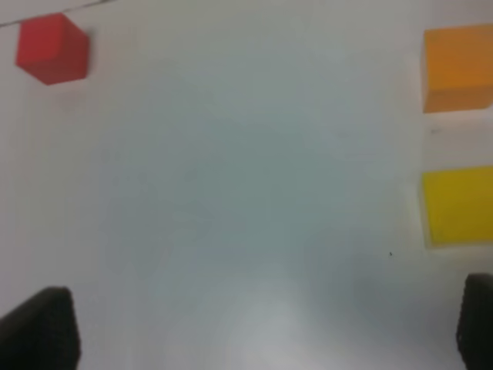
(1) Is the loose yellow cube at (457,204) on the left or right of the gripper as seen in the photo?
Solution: Right, as far as I can tell.
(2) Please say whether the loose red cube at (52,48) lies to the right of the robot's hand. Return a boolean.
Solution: false
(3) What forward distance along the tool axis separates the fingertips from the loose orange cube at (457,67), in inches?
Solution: The loose orange cube at (457,67) is 7.4 inches ahead.
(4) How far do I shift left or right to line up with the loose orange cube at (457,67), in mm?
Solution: Should be 123 millimetres to the right.
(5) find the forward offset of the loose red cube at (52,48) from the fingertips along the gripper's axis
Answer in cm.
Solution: 27.8 centimetres forward.
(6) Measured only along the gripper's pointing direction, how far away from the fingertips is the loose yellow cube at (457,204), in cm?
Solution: 13.8 centimetres more.
